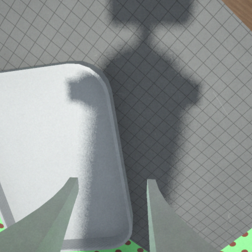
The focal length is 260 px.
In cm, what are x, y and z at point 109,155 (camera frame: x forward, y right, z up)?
(36.6, -2.3, -4.2)

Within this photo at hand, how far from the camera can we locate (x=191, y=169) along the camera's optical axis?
0.368 meters

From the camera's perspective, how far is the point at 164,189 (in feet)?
1.257

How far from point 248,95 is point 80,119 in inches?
8.62

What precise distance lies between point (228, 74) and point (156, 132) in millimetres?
117

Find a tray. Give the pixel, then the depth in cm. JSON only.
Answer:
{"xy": [51, 147], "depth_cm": 36.8}

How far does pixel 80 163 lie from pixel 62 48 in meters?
0.160

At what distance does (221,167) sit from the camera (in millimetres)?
363

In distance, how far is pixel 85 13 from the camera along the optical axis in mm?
303

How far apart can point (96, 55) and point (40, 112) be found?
0.109 m

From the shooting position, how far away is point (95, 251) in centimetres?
44.0

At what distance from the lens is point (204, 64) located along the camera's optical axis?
0.313 m

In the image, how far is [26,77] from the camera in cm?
33.4

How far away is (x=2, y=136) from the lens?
1.208 ft

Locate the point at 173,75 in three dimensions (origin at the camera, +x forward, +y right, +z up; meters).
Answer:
(0.321, 0.059, 0.062)
